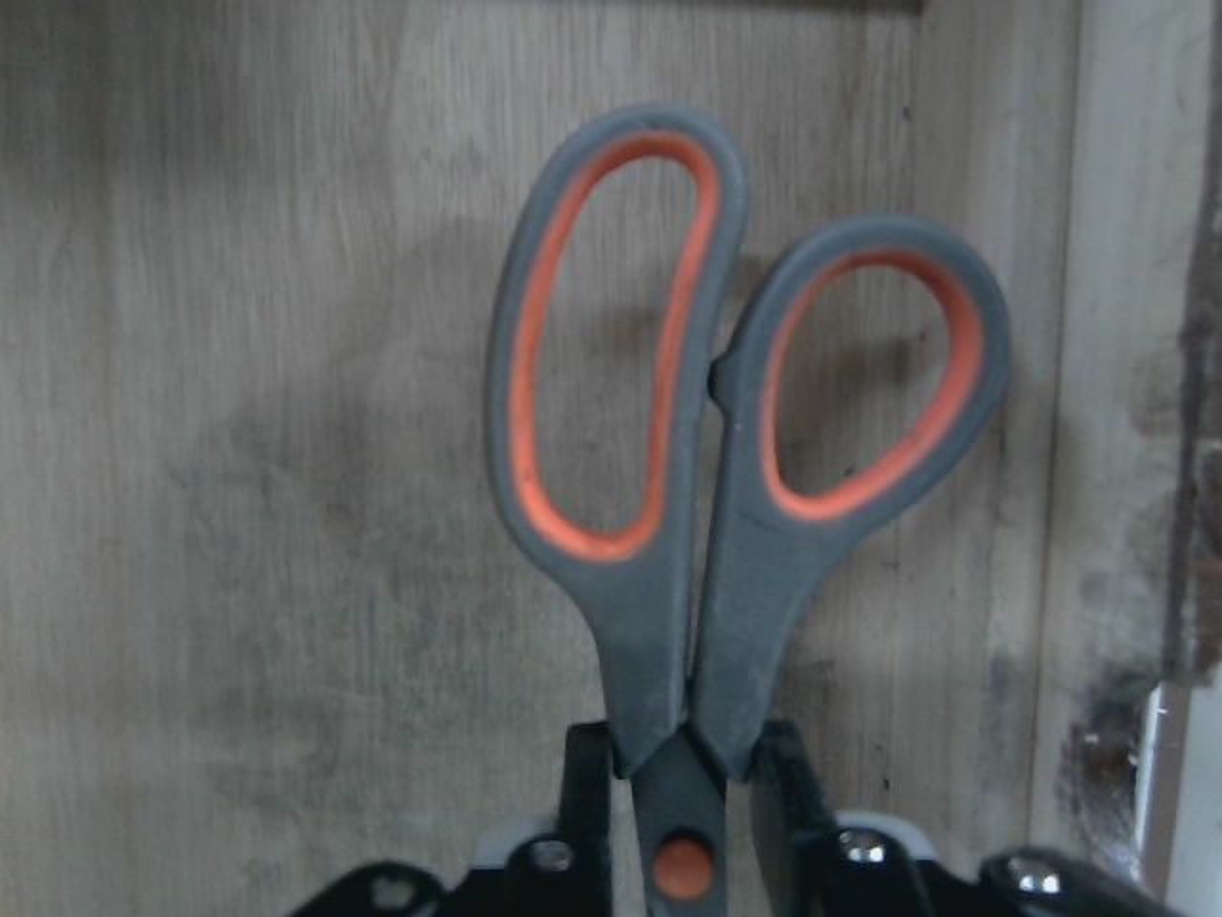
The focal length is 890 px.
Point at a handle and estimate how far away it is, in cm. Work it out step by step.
Location: (625, 577)
Opposite edges: (487, 418), (698, 445)
Size in pixels = √((698 − 487)² + (445 − 418)²) = 213 px
Actual size ≈ 3.3 cm
Distance from the camera = focal length × actual size ÷ size in pixels = 890 × 3.3 ÷ 213 = 13.8 cm
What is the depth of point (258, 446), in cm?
17.0
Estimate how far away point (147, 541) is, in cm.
17.1
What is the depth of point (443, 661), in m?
0.179
